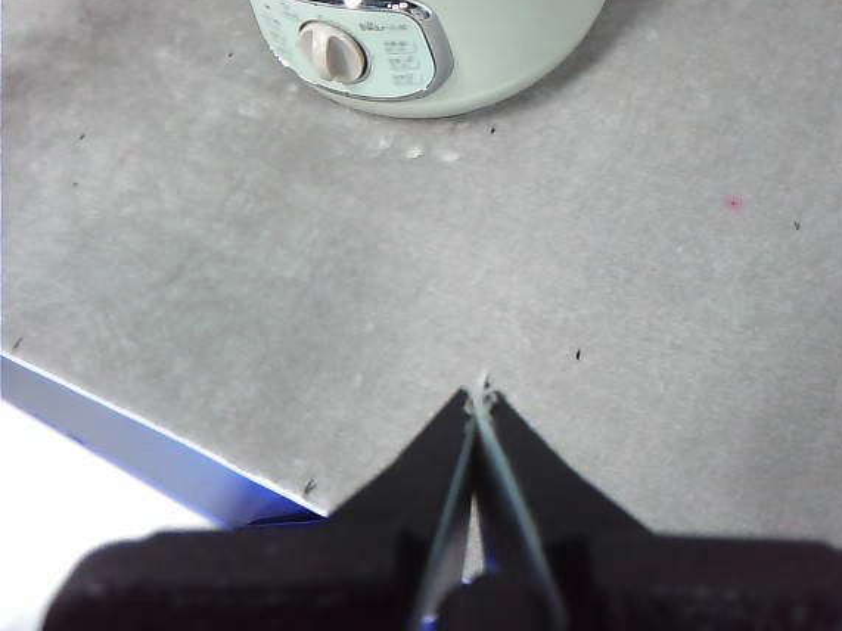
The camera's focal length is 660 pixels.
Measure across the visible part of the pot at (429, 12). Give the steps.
Physical size: about 20.6 cm
Edges: (257, 21), (595, 21)
Apparent size = 595 - 257 = 338 px
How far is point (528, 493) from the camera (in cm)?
8.8
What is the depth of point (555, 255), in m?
0.396
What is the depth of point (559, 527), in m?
0.080
